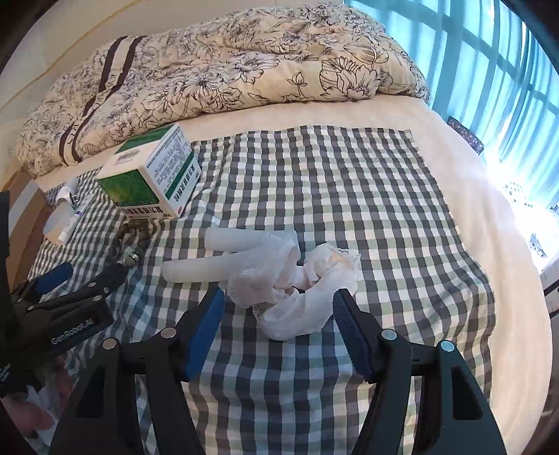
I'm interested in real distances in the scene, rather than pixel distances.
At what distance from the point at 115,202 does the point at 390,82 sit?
0.53 metres

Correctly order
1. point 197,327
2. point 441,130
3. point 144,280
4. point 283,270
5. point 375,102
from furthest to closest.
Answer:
point 375,102 → point 441,130 → point 144,280 → point 283,270 → point 197,327

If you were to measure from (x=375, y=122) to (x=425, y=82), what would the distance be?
288 mm

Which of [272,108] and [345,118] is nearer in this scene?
[345,118]

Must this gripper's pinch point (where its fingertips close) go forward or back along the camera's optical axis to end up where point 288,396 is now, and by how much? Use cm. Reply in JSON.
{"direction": "back", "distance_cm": 1.9}

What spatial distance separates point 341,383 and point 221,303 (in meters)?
0.10

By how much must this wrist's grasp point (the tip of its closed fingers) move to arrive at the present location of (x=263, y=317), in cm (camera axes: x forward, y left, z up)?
(0.4, 1.2, -1.7)

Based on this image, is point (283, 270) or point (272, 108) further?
point (272, 108)

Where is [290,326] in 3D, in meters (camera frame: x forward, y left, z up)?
(0.128, -0.007, -0.058)

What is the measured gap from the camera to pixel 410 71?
0.30 metres

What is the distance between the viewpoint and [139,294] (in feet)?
0.56

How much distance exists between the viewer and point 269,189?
0.775 feet

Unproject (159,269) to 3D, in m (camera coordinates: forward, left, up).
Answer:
(0.187, 0.118, -0.034)

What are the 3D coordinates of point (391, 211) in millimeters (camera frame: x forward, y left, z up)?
(197, -113, 24)

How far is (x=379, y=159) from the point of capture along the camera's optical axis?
24.3cm

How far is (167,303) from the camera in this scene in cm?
16.8

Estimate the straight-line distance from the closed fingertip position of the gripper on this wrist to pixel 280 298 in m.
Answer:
0.01

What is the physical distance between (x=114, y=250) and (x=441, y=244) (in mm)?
369

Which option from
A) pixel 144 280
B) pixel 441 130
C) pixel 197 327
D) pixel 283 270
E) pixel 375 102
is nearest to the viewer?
pixel 197 327

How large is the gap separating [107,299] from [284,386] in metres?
0.20

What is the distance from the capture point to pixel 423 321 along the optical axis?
128 mm

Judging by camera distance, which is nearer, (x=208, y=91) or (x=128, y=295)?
(x=128, y=295)

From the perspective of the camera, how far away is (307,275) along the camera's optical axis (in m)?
0.16

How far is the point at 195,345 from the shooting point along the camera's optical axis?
72 millimetres

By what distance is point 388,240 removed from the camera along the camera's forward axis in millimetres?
180

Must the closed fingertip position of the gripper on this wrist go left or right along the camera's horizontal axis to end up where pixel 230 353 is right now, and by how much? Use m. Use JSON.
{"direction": "left", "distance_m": 0.037}

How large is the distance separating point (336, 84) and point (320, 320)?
1.258 ft
